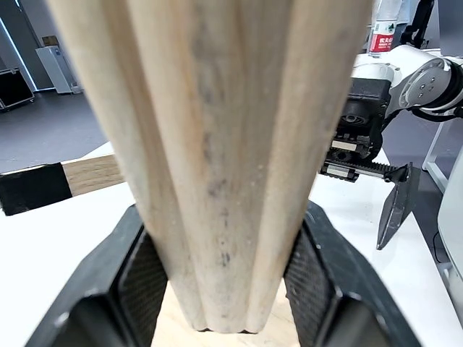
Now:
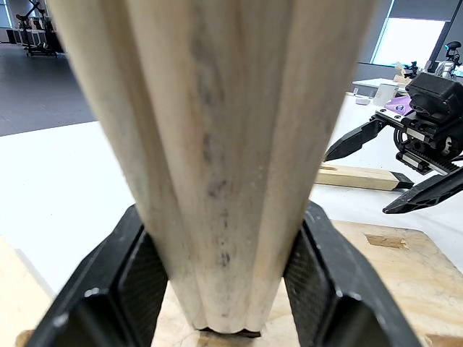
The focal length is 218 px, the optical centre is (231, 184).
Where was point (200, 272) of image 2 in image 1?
moved
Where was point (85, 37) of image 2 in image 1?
on the gripper
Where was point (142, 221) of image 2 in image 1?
on the gripper
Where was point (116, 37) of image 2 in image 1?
on the gripper
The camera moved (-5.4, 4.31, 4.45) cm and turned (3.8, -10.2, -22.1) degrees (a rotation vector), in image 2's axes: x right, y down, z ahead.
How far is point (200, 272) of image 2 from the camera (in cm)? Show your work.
In image 1: it moved, so can't triangulate
Depth ≈ 7.2 cm
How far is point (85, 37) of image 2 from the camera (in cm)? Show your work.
In image 1: it moves with the camera, so can't triangulate
Depth ≈ 5.7 cm
